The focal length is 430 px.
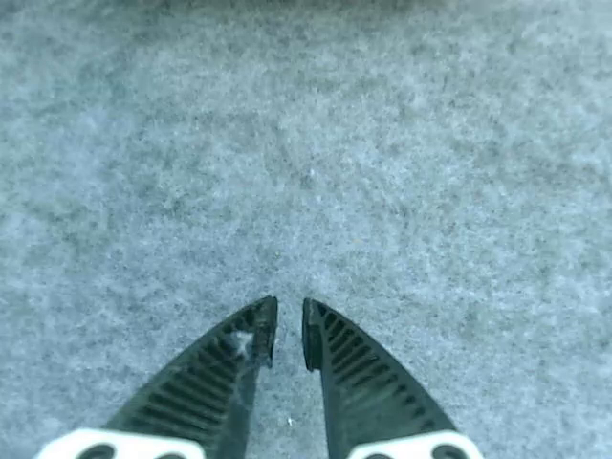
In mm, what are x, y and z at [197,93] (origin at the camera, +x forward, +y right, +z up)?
(152, -42, 48)

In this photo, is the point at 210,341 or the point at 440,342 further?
the point at 440,342

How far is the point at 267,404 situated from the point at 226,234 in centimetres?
5.6

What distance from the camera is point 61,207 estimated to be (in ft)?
0.476

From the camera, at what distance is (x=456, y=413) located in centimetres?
13.4

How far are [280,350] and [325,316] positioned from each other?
0.033 m

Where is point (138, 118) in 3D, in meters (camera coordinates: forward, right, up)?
(0.151, -0.062, 0.039)

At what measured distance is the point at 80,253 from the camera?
142mm

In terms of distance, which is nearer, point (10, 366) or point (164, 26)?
point (10, 366)

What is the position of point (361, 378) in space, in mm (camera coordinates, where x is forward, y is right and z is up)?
(89, 9, -31)

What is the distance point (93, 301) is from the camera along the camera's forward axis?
5.49 inches

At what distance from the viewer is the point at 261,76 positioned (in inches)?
6.03

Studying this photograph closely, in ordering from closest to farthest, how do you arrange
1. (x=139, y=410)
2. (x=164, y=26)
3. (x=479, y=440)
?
(x=139, y=410), (x=479, y=440), (x=164, y=26)

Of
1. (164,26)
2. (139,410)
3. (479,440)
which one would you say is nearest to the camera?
(139,410)

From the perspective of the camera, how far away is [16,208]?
0.476 feet

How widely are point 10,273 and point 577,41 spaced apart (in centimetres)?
21.1

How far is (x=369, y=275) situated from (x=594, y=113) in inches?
3.83

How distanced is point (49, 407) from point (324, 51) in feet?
0.487

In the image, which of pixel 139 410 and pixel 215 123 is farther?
pixel 215 123

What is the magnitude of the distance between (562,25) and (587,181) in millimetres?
59

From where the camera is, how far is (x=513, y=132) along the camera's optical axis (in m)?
0.149

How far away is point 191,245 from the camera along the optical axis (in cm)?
14.3

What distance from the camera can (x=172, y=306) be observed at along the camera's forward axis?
139mm
